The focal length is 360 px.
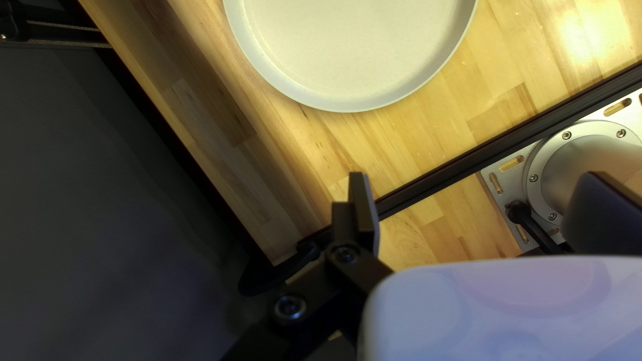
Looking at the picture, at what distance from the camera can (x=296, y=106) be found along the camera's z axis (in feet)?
1.347

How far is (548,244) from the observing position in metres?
0.413

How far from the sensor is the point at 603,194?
5.07 inches

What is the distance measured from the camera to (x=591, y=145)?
0.352 meters

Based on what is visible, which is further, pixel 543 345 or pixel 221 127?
pixel 221 127

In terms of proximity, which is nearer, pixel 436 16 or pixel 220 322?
pixel 436 16

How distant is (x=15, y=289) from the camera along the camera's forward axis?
295 millimetres

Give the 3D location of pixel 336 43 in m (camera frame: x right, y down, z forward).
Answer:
(0.016, -0.144, 0.384)

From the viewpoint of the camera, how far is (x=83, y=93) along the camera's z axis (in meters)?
0.473

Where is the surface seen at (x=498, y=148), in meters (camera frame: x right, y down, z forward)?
(0.199, -0.035, 0.405)

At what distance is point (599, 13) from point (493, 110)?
0.129 meters

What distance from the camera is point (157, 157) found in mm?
509

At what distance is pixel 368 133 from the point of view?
1.363 feet

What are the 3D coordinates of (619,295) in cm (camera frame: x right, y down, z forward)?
(5.8, 2.2, 7.0)

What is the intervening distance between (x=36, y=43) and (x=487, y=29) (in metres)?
0.525

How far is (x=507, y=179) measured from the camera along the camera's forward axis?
0.419m

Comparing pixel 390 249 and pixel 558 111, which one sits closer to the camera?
pixel 558 111

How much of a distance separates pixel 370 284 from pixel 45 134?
0.445 metres

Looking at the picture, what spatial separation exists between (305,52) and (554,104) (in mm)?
275

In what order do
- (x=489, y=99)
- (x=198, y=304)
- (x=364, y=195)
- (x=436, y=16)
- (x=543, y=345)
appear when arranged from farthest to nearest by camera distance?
(x=198, y=304) > (x=489, y=99) > (x=436, y=16) > (x=364, y=195) > (x=543, y=345)

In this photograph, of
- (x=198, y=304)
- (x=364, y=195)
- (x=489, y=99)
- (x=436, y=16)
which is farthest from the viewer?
(x=198, y=304)

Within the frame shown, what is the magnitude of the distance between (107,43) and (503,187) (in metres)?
0.518

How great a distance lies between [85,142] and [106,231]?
12.0cm
